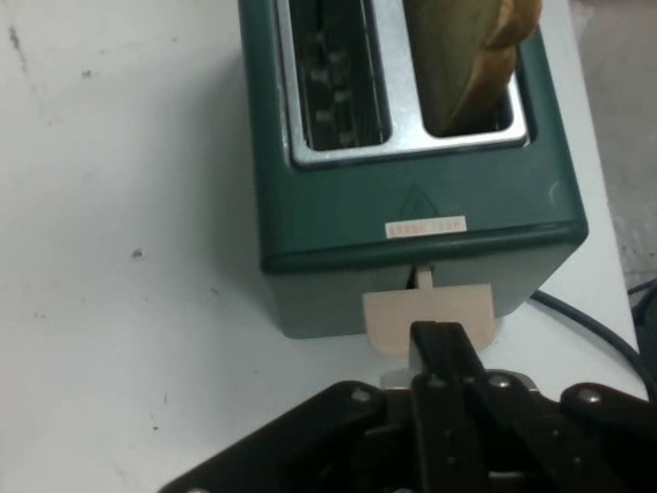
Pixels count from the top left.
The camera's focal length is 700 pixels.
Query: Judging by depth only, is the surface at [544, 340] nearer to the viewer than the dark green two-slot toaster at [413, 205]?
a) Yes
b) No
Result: b
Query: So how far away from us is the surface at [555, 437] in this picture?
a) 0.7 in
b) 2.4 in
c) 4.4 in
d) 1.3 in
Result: c
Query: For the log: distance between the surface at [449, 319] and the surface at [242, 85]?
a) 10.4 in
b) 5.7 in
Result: a
